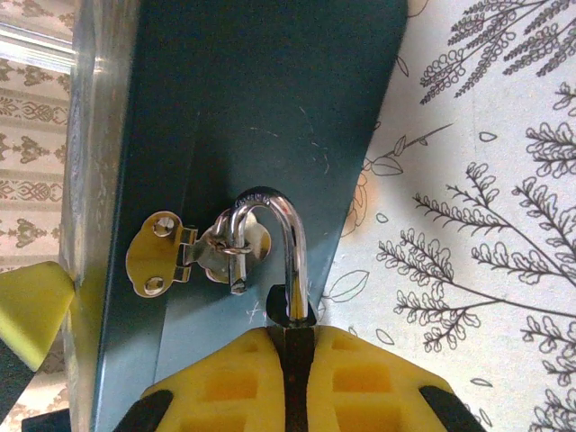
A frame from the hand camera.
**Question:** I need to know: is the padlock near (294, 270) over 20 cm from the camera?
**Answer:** nope

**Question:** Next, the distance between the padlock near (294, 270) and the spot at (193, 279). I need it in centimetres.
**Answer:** 2.8

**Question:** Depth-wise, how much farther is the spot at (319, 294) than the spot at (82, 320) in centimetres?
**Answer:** 2.2

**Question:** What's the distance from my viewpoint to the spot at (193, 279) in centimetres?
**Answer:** 9.0

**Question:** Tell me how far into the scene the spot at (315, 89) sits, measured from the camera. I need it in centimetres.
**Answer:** 9.1

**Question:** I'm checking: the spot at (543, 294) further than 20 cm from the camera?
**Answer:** nope

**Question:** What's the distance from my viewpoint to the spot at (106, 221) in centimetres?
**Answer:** 8.0

